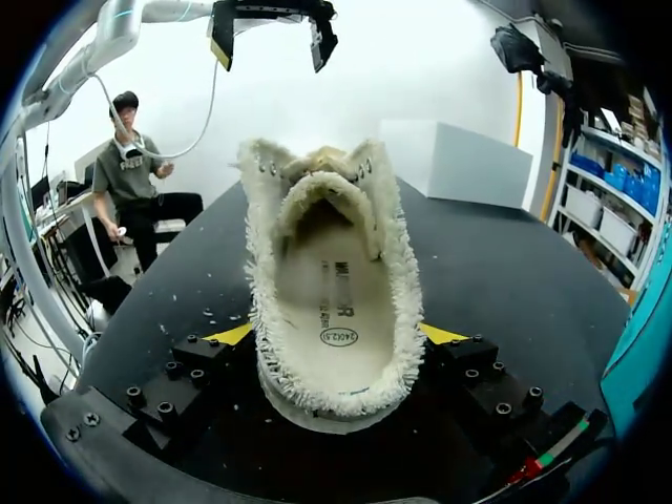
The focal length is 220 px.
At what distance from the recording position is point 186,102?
1.040 meters

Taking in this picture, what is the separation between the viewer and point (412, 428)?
71mm

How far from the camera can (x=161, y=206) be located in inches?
40.10

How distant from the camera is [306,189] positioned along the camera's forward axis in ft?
0.379

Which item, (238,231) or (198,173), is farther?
(198,173)

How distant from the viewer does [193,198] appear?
109.8 cm

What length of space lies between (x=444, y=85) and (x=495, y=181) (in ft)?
4.581

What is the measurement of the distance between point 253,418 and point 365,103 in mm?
1597

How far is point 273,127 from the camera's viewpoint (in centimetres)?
128.7

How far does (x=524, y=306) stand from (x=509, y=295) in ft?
0.061

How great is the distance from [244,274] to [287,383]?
4.85 inches

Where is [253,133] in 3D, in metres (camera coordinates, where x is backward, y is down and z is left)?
(-1.290, -0.787, 0.569)

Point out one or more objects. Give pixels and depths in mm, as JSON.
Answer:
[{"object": "insole", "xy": [334, 299], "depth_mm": 121}]

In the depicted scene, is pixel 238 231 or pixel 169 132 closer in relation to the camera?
pixel 238 231

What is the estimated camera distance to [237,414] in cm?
7.1

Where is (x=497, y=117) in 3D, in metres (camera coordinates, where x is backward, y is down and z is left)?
(-1.236, -1.100, -1.325)

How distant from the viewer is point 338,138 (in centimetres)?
137.4

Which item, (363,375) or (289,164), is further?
(289,164)
